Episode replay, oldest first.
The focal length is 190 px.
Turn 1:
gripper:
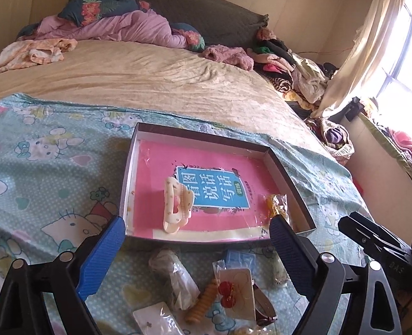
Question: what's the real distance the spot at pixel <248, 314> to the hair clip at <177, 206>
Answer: They're about 161 millimeters apart.

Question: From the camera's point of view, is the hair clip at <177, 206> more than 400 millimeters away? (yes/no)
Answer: no

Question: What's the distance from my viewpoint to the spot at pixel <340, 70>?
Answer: Close to 1378 millimeters.

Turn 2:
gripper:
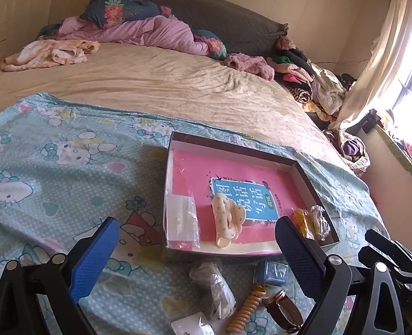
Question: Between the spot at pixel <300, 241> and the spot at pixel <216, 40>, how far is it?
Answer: Roughly 1565 millimeters in a straight line.

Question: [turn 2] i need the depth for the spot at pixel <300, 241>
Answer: Close to 84 millimeters.

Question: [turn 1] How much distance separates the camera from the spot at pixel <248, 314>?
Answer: 162 millimeters, roughly.

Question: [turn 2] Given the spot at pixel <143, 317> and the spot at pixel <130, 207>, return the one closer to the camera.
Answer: The spot at pixel <143, 317> is closer to the camera.

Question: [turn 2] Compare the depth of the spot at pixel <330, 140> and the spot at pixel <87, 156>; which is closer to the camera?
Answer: The spot at pixel <87, 156> is the nearer one.

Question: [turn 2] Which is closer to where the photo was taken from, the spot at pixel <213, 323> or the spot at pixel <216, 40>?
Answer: Closer: the spot at pixel <213, 323>

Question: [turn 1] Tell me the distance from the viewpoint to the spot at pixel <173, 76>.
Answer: 705 millimeters, roughly.

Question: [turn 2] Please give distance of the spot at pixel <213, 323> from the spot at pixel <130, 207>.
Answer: Just about 185 millimeters.

